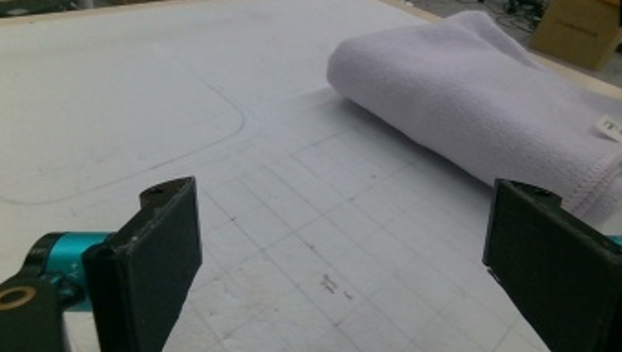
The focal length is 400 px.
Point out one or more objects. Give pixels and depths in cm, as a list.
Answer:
- towel (484,101): 22.6 cm

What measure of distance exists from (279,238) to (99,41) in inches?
9.91

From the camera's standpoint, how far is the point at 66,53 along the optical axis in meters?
0.299

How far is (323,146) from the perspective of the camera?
0.828 ft

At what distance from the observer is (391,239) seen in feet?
0.652

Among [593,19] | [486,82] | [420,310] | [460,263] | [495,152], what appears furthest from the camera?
[593,19]

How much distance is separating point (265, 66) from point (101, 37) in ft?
0.461

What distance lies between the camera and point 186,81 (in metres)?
0.293

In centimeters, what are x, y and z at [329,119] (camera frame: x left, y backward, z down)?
(-1.3, -28.0, -4.0)

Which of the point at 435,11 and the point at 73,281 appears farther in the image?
the point at 435,11

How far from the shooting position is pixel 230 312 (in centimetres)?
15.5

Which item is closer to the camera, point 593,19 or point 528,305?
point 528,305

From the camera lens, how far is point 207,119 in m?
0.257

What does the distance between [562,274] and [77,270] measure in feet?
0.299

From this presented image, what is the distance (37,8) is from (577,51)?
2.975m

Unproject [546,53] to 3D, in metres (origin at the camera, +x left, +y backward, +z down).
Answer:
(-1.501, -2.546, -0.781)

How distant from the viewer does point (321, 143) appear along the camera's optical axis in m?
0.256

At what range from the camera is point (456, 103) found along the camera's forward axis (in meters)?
0.229
